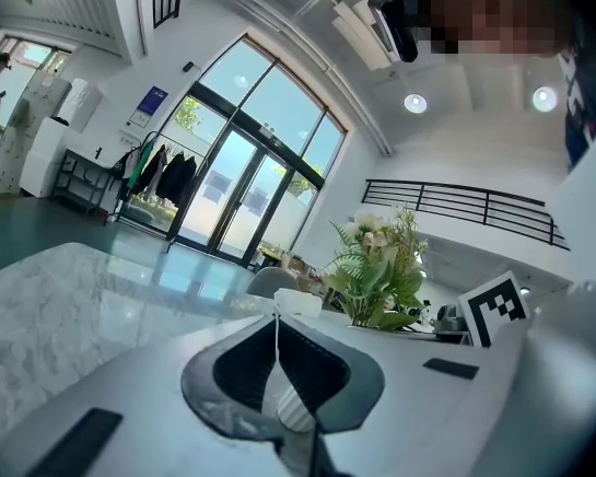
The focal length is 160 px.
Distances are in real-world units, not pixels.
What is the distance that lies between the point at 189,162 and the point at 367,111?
4.372 m

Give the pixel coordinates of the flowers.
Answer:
(377, 271)

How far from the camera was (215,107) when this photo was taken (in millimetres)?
2264

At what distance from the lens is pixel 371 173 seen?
16.044 ft

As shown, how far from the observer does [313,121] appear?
11.812ft

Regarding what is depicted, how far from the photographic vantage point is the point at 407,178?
395.9cm

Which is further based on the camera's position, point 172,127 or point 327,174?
point 327,174

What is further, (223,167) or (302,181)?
(302,181)

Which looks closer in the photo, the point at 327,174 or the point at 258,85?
the point at 258,85

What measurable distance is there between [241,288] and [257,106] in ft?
11.335

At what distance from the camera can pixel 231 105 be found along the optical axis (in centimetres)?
238.6

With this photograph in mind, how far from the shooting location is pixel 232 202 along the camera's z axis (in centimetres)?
297.8

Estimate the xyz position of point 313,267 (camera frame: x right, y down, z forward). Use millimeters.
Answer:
(354, 662, 3759)

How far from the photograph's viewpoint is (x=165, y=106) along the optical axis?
159.1 cm

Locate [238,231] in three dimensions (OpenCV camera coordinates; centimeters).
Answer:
(-119.9, -14.5, 321.4)

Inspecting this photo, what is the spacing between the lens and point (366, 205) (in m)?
4.554

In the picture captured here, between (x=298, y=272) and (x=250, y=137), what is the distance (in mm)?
2885

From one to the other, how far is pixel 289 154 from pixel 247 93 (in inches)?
60.74
